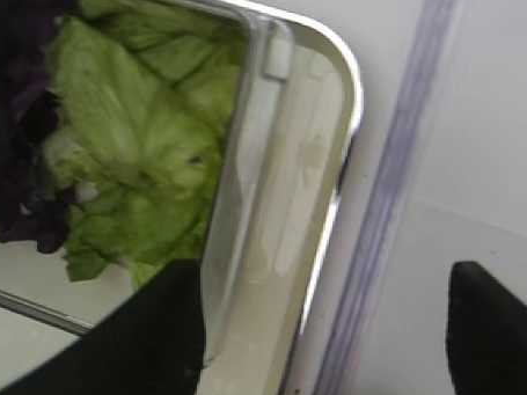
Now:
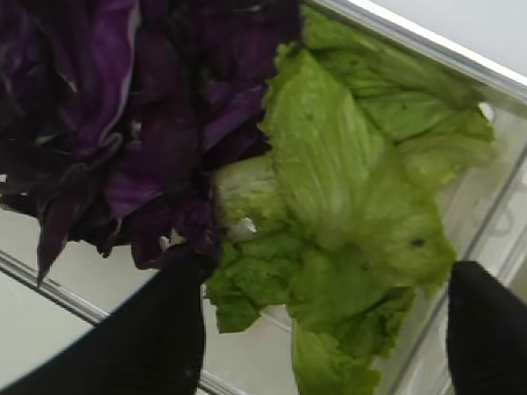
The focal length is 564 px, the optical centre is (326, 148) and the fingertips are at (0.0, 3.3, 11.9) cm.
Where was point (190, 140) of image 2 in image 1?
out of view
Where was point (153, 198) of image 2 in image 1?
out of view
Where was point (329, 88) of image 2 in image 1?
[98, 45]
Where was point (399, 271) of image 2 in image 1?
[182, 187]
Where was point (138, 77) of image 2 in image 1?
out of view
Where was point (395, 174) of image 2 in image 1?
[169, 107]
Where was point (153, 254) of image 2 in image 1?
[10, 227]
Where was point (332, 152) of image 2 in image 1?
[112, 98]
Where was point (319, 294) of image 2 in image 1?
[142, 229]
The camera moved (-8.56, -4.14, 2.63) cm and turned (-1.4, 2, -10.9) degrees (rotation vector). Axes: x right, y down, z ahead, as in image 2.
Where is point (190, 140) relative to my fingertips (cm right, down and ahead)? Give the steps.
In image 1: out of view, so can't triangulate
Estimated depth ≈ 19.5 cm
Right of the camera = (x - centre x) · depth / focal length = (190 - 326) · 19.5 / 564 = -4.7 cm
Down from the camera = (y - centre y) · depth / focal length = (140 - 148) · 19.5 / 564 = -0.3 cm
From the fingertips = (right, down, depth) - fingertips = (-4.7, -0.3, 19.5) - (0.0, 3.3, 11.9) = (-4.7, -3.6, 7.6) cm
Would the fingertips close on that exact spot? no
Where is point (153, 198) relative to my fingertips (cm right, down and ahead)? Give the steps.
In image 1: out of view, so can't triangulate
Estimated depth ≈ 21.0 cm
Right of the camera = (x - centre x) · depth / focal length = (153 - 326) · 21.0 / 564 = -6.4 cm
Down from the camera = (y - centre y) · depth / focal length = (198 - 148) · 21.0 / 564 = 1.9 cm
From the fingertips = (right, down, depth) - fingertips = (-6.4, 1.9, 21.0) - (0.0, 3.3, 11.9) = (-6.4, -1.4, 9.1) cm
Would the fingertips close on that exact spot? no
